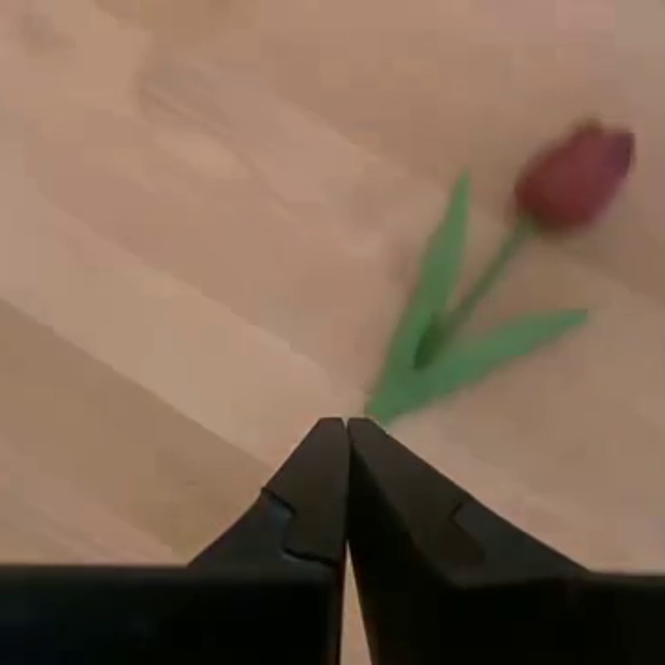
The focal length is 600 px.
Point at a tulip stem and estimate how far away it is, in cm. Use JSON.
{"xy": [447, 326], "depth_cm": 26.0}
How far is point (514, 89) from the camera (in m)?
0.28
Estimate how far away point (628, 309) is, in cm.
25.9
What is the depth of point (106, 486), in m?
0.25
